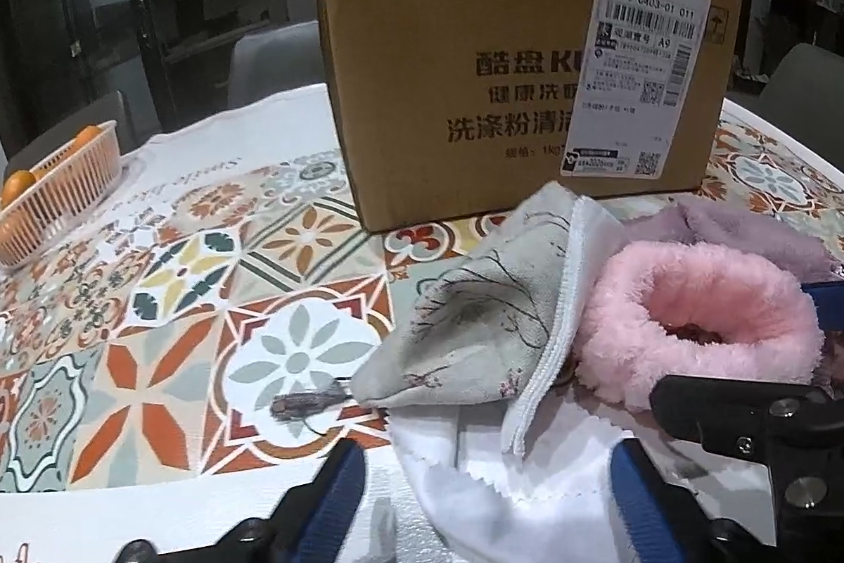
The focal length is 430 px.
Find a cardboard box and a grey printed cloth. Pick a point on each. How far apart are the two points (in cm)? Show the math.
Cardboard box: pixel (435, 43), depth ≈ 16.0 cm
Grey printed cloth: pixel (475, 338), depth ≈ 12.4 cm
Offset across the image ≈ 13.2 cm
Depth offset = 16.0 − 12.4 = 3.6 cm
Total distance = √(offset across the image² + depth offset²) = √(13.2² + 3.6²) = 13.7 cm
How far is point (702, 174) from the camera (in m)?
0.257
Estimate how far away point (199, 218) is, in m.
0.268
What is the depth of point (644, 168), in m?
0.242
